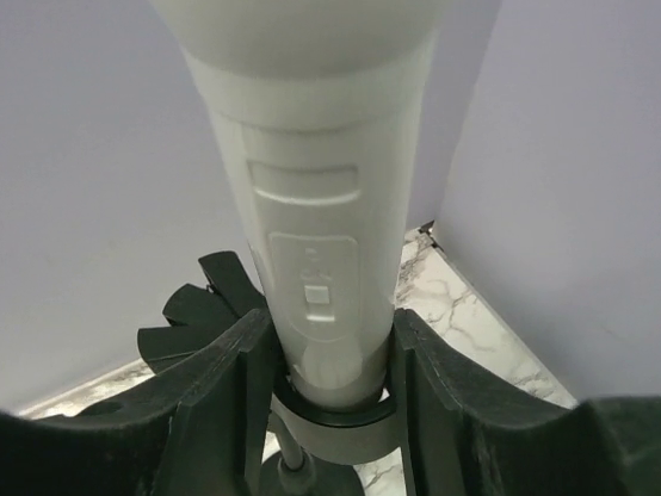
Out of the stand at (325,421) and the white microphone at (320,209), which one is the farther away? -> stand
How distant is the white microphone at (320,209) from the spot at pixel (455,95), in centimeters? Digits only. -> 45.8
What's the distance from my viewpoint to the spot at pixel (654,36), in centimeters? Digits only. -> 32.7
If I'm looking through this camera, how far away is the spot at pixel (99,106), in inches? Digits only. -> 12.4
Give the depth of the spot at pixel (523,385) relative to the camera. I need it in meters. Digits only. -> 0.495
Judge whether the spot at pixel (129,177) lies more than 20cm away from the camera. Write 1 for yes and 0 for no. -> 1
